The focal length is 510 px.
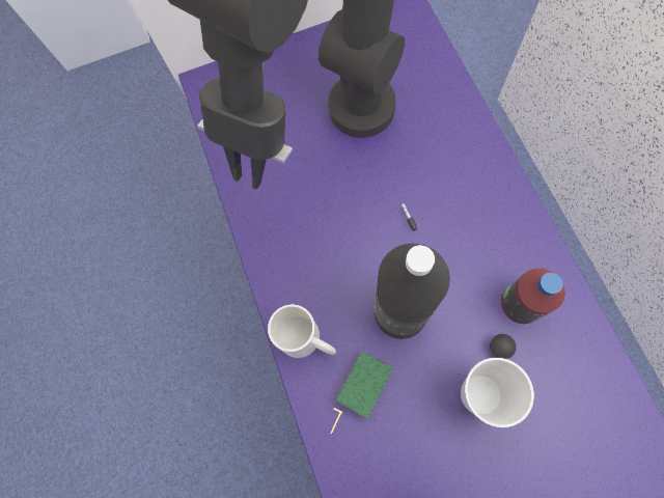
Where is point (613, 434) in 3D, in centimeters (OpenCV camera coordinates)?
(42.7, 28.1, 76.6)

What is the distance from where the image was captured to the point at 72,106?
1756 millimetres

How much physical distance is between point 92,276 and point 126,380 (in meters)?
0.342

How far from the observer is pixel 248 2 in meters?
0.410

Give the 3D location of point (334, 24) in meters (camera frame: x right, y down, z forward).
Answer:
(0.004, -0.343, 0.773)

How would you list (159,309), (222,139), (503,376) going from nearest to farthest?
1. (222,139)
2. (503,376)
3. (159,309)

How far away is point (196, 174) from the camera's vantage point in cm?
164.5

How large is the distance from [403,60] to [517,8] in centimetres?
103.9

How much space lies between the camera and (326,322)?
84.5 cm

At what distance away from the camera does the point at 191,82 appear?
1009 millimetres

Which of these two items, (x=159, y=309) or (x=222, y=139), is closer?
(x=222, y=139)

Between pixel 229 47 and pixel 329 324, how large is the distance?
49.2 cm

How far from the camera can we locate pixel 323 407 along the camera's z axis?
2.637 ft

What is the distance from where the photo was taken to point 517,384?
0.727 m

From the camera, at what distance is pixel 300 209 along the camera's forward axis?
911mm

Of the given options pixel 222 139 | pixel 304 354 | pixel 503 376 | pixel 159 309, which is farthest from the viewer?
pixel 159 309

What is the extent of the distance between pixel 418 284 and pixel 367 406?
0.941ft

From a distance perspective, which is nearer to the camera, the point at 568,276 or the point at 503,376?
the point at 503,376

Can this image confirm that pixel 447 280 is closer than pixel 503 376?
Yes

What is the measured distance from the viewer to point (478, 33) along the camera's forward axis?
5.731 ft

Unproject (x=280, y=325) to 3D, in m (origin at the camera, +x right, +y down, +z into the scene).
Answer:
(-0.084, 0.125, 0.828)

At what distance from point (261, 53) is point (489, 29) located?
150.7 cm

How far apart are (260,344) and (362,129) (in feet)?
2.564
